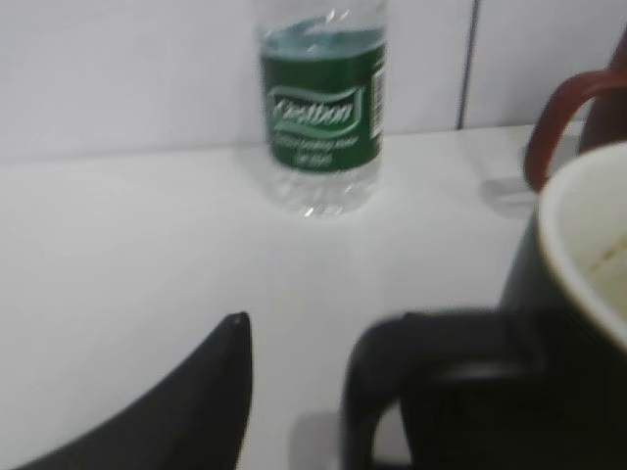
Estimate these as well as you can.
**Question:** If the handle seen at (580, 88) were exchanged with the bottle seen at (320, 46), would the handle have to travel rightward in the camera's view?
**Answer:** no

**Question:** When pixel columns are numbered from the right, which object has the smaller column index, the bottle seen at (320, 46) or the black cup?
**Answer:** the black cup

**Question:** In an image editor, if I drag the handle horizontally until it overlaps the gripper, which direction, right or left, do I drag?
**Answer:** left

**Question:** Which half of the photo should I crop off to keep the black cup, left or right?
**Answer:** left

